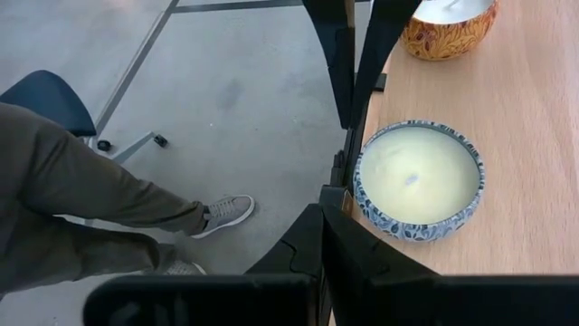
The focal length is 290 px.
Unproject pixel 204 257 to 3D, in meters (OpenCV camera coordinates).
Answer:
(-0.359, 0.384, 1.207)

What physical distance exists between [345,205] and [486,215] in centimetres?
15.0

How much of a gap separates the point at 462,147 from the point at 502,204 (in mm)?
39

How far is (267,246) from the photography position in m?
1.165

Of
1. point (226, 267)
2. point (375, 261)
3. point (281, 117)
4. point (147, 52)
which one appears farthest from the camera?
point (147, 52)

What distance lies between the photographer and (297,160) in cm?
127.9

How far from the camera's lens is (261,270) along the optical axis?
60 millimetres

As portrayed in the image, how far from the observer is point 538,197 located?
154mm

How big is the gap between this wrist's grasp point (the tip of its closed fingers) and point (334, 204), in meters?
0.185

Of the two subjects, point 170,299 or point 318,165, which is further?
point 318,165

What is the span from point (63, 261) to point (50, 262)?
4.2cm

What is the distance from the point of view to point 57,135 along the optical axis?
0.644 meters

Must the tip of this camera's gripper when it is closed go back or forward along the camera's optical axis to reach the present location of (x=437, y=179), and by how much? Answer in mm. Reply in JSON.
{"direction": "forward", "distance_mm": 40}

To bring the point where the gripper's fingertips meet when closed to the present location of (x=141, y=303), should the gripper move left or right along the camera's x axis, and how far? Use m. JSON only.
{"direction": "left", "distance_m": 0.029}

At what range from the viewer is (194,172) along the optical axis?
4.529 feet

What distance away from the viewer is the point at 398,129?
167 millimetres

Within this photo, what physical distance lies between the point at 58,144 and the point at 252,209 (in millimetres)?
726

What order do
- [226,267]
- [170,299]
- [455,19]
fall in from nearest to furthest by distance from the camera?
[170,299] → [455,19] → [226,267]

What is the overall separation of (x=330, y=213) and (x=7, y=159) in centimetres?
72.2

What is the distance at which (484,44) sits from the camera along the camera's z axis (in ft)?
0.660

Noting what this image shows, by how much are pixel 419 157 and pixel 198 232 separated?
117.3cm

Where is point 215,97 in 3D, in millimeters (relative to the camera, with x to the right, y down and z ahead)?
(-397, -356, 1546)

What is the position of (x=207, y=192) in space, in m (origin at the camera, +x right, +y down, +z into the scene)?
(-0.375, 0.125, 1.319)

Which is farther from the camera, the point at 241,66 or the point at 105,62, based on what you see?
the point at 105,62

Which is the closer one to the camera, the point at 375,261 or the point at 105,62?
the point at 375,261

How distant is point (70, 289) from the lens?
1.327 metres

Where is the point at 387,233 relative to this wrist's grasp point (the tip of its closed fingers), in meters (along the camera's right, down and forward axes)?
(0.039, 0.016, 0.040)
